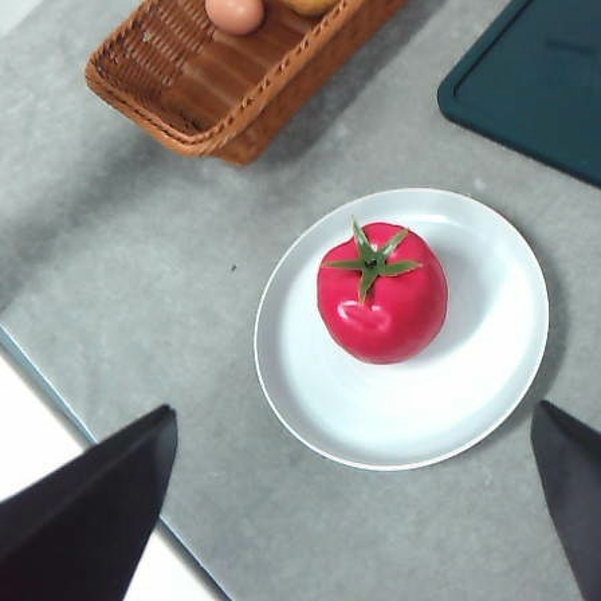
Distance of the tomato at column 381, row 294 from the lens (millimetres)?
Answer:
333 millimetres.
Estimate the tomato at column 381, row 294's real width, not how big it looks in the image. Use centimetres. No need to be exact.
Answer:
8 centimetres.
